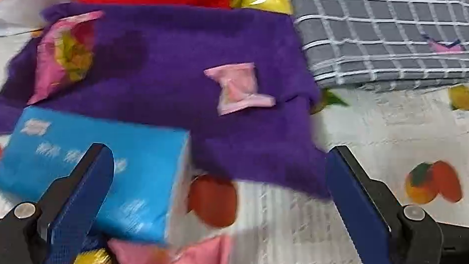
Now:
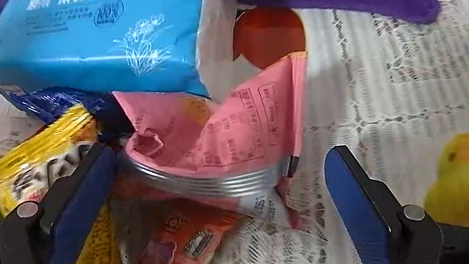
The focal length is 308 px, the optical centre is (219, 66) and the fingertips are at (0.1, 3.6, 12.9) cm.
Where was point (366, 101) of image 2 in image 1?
[273, 254]
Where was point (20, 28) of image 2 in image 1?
[32, 167]
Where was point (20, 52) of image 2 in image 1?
[32, 189]
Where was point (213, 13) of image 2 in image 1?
[177, 197]
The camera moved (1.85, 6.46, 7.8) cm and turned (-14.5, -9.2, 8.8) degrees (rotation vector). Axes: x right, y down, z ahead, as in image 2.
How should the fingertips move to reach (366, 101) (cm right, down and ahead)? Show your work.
In image 1: (273, 254)
Lens distortion: too large to triangulate
Estimated depth ≈ 15.1 cm
Right of the camera ≈ 7.9 cm
Down from the camera ≈ 1.9 cm
Offset = (right, down, depth) − fingertips = (7.9, 1.9, 15.1) − (0.1, 3.6, 12.9) = (7.8, -1.7, 2.2) cm
Would closing now pinch that exact spot? no
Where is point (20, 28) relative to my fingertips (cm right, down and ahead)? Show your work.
In image 1: (32, 167)
Lens distortion: noticeable, but triangulation still works here
Corrected for the turn = (32, 167) rotated by (14.5, 9.2, -8.8) degrees = (112, 102)
Disparity in x = 112 − 20 = 92 px
Pixels from centre = 112 − 219 = -107 px
Depth = (focal length × move right − pixels from centre × move ahead) / disparity = (308 × 1.85 − (-107) × 7.8) / 92 = (569.8 − (-834.6)) / 92 = 1404.4 / 92 = 15.3 cm
Right of the camera ≈ -11.7 cm
Down from the camera ≈ -2.2 cm
Offset = (right, down, depth) − fingertips = (-11.7, -2.2, 15.3) − (0.1, 3.6, 12.9) = (-11.8, -5.8, 2.4) cm
Would closing now pinch that exact spot? no
